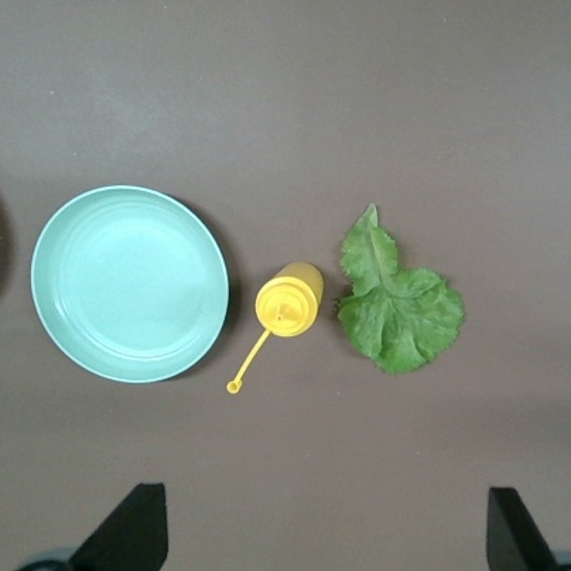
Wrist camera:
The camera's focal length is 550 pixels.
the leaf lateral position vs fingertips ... 5 centimetres to the right
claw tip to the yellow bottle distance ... 26 centimetres
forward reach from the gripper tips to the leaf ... 39 centimetres
